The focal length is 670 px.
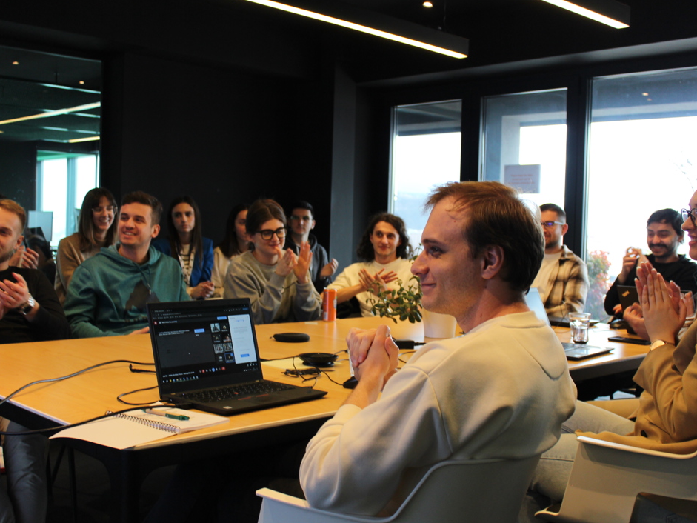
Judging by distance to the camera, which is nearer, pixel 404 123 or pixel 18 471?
pixel 18 471

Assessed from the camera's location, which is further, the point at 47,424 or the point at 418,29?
the point at 418,29

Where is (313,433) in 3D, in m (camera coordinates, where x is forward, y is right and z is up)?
(1.71, -0.09, -0.44)

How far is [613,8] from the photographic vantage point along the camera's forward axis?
3942mm

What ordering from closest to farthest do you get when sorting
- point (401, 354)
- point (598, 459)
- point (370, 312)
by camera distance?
point (598, 459), point (401, 354), point (370, 312)

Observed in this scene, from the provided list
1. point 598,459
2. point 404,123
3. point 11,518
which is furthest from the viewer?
point 404,123

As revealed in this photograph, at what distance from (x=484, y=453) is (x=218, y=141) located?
224 inches

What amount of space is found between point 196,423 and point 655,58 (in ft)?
16.9

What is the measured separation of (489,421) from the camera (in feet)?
3.55

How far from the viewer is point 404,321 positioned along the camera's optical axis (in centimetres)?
286

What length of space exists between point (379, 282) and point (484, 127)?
3631 millimetres

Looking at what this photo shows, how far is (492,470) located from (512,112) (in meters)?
5.57

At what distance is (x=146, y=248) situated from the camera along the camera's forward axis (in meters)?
3.42

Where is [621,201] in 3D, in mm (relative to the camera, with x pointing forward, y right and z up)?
(5598, 2277, 504)

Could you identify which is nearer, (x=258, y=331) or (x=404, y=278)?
(x=258, y=331)

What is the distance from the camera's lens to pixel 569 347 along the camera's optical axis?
112 inches

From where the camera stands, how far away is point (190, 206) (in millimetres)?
5291

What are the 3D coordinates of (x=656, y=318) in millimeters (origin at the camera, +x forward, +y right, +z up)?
(1967, 905, -169)

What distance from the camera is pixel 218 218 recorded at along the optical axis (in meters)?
6.44

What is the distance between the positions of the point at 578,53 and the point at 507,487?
195 inches

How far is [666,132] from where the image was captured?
17.5ft

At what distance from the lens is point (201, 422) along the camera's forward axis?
1.57 metres

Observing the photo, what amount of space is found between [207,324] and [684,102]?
470 cm
